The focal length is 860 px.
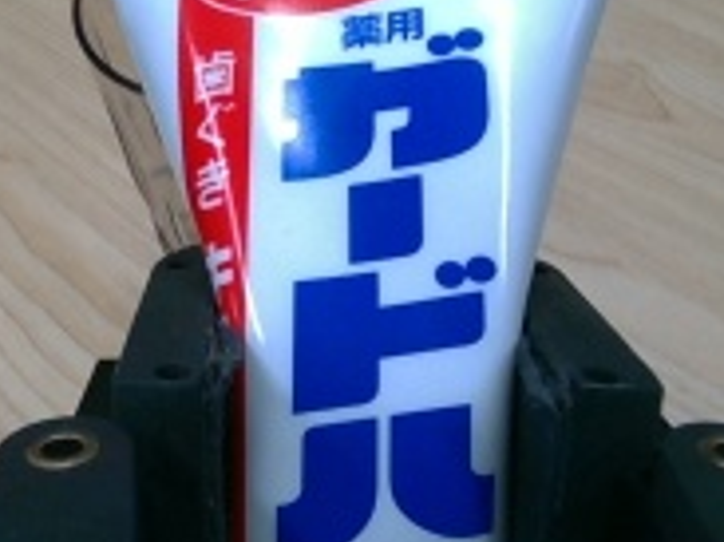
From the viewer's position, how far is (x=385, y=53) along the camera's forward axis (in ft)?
0.263

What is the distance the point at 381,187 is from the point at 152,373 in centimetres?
2.7

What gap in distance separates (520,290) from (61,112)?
261 mm

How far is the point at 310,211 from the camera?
0.082 metres

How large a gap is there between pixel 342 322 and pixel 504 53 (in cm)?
2.9

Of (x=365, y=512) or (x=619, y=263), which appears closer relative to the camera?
(x=365, y=512)

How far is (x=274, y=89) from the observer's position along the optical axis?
80 mm

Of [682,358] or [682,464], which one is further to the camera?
[682,358]

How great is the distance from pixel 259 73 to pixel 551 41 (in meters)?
0.028

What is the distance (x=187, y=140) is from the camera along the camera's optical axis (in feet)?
0.271

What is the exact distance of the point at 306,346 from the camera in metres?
0.083

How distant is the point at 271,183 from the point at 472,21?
0.94 inches

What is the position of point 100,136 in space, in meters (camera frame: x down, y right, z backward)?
(-0.048, -0.093, -0.300)

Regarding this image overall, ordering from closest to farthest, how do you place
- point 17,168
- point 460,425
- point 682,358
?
point 460,425 < point 682,358 < point 17,168

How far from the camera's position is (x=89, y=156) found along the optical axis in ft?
0.966

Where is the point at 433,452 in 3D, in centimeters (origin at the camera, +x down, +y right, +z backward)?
(1.8, 0.7, -8.5)

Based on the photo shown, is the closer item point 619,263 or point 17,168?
point 619,263

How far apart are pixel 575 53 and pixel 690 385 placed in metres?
0.177

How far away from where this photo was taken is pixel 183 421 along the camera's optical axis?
0.240 ft

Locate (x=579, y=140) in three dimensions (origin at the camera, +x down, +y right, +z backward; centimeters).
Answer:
(-4.3, 7.0, -29.1)

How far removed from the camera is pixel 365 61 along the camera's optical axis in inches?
3.16

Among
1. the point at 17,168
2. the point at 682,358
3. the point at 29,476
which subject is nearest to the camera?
the point at 29,476

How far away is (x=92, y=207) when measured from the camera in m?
0.281
